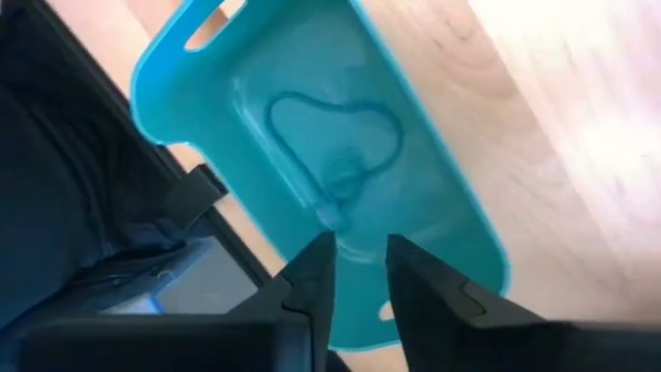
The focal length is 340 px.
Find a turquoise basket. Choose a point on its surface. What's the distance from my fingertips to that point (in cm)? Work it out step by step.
Where the fingertips would meet: at (364, 245), depth: about 10.9 cm
Turquoise basket: at (290, 101), depth: about 17.6 cm
Ahead = object depth - fingertip depth = 17.6 - 10.9 = 6.7 cm
Right of the fingertips: about -3.2 cm
Down from the fingertips: about -6.4 cm
Total distance = sqrt(ahead^2 + right^2 + down^2) = sqrt(6.7^2 + (-3.2)^2 + (-6.4)^2) = 9.8 cm
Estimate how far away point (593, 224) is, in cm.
15.7
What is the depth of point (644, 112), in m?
0.133
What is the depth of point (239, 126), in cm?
18.2
